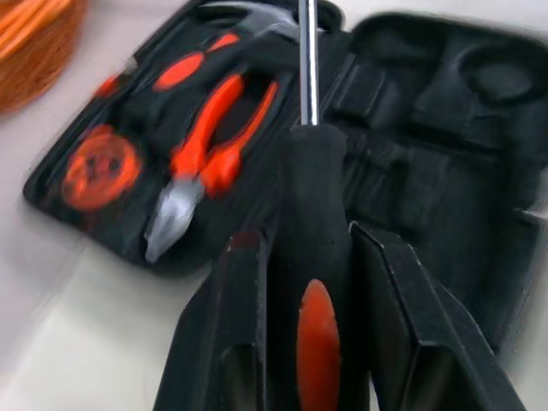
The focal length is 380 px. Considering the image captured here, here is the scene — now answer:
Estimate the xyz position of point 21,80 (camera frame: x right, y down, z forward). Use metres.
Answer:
(-0.184, -0.091, 0.276)

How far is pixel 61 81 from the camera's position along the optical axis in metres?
0.323

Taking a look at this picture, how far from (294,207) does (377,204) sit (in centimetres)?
11.3

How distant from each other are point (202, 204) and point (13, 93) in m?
0.194

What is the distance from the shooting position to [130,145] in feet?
0.709

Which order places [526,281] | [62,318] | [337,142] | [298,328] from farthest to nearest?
1. [62,318]
2. [526,281]
3. [337,142]
4. [298,328]

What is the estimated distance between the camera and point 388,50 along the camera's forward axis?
23.6cm

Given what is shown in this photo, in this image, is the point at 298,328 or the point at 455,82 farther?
the point at 455,82

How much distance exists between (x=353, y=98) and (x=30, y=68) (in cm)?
23.7

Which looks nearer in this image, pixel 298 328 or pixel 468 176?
pixel 298 328

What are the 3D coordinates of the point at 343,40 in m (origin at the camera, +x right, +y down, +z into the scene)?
(0.044, -0.104, 0.239)

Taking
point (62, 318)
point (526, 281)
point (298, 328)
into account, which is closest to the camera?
point (298, 328)

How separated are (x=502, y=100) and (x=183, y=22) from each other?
0.213 m

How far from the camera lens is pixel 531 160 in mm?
186

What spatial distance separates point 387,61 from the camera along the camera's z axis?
23.3 cm

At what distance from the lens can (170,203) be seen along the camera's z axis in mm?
190

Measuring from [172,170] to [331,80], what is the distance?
10.6cm

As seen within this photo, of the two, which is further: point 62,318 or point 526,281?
point 62,318

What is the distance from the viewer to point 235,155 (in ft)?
0.644

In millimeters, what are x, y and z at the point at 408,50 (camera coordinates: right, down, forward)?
(83, -96, 233)

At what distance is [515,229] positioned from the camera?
17.2 centimetres

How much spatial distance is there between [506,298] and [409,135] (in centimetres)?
9.6

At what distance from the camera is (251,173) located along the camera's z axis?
0.634ft
